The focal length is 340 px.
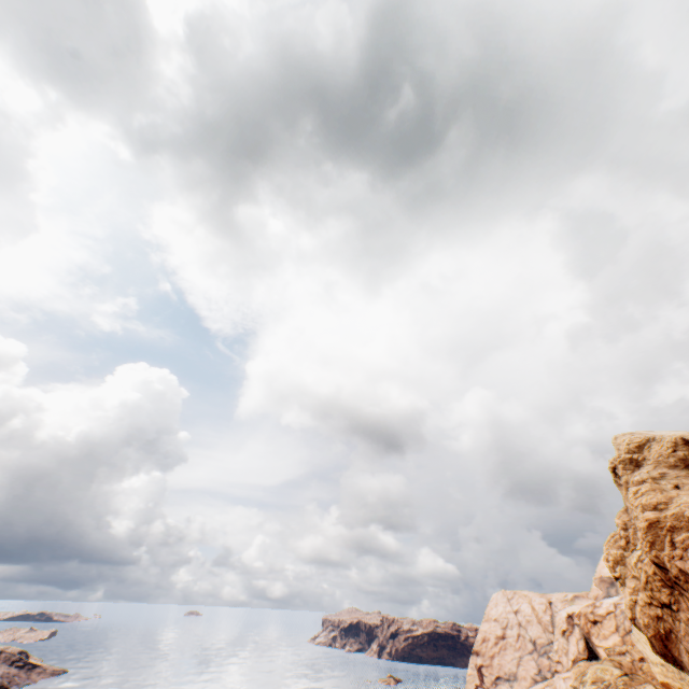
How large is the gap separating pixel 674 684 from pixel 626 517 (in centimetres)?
5696

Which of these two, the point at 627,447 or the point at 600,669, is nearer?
the point at 627,447

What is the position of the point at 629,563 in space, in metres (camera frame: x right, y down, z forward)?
(25.62, 19.71, 31.00)

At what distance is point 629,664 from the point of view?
70.9 meters

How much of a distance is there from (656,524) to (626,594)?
7.99 m

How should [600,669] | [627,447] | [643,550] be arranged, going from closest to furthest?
[643,550], [627,447], [600,669]

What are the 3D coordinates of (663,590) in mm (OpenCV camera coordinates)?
(24728, 19057, 26688)

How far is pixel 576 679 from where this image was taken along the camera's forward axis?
241 ft

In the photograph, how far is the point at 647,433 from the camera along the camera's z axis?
143 feet

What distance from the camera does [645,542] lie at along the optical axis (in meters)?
27.7

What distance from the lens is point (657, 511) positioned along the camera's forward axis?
28.7 meters

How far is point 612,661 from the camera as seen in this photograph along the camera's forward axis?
7238cm

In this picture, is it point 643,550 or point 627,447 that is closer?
point 643,550

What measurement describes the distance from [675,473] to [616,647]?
76285mm

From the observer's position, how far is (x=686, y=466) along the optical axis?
114 ft

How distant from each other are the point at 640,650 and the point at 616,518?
61.9m

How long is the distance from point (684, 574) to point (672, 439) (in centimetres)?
1677

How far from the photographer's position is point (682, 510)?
88.1 ft

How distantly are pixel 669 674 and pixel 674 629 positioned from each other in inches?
2376

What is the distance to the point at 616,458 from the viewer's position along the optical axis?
4044 cm

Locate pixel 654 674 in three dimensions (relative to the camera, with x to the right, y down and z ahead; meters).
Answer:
(60.81, 64.83, 67.69)

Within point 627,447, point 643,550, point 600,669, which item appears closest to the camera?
point 643,550
